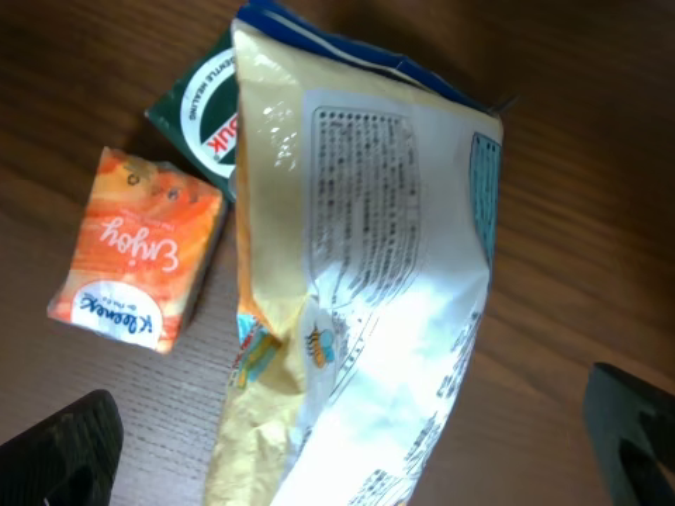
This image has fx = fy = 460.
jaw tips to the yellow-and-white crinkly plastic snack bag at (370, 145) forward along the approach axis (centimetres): 5.2
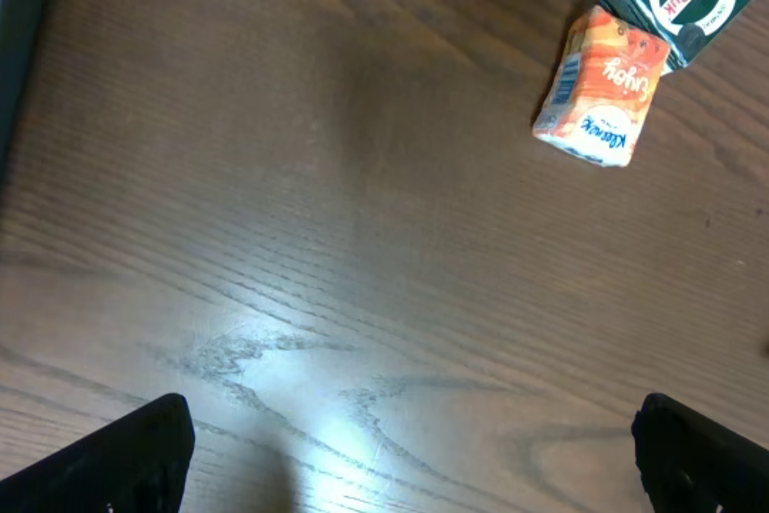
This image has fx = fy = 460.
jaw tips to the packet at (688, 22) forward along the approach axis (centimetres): 21.5
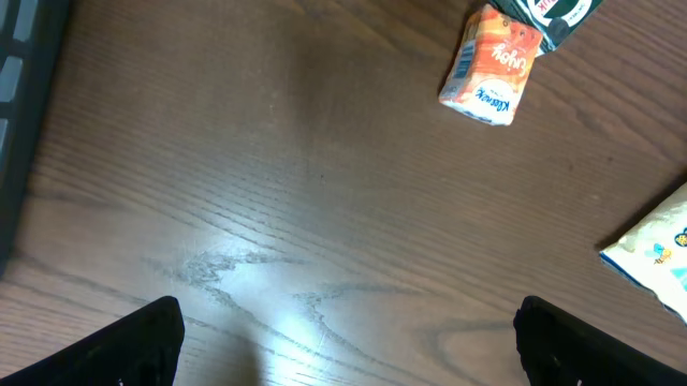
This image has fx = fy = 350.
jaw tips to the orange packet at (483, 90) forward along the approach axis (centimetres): 18.8
